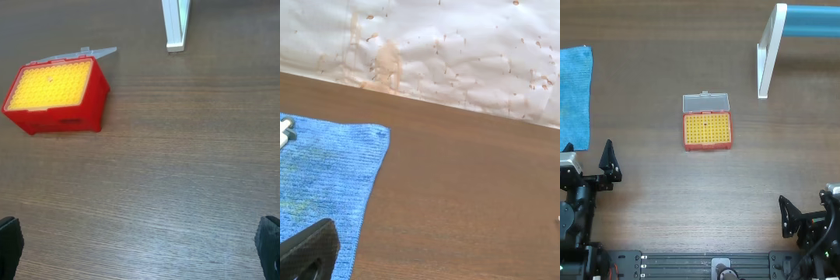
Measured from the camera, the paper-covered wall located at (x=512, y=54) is 0.55 m away.
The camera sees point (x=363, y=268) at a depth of 0.25 m.
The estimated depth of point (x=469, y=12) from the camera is 0.52 m.
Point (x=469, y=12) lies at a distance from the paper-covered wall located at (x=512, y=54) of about 0.13 m.
